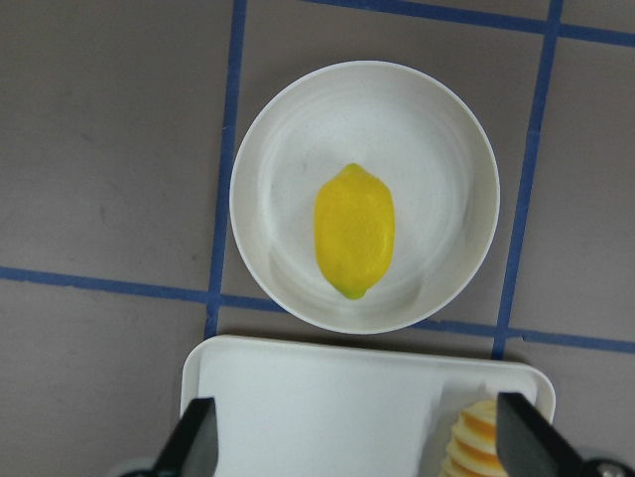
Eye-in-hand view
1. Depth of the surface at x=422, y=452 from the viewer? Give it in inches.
15.5 in
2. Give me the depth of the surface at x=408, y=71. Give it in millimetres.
325 mm
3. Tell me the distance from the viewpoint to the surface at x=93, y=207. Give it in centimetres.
36.3 cm
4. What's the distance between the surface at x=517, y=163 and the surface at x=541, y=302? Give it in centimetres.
11.5 cm
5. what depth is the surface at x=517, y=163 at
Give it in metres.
0.360 m
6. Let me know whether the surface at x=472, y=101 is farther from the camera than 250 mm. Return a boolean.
true
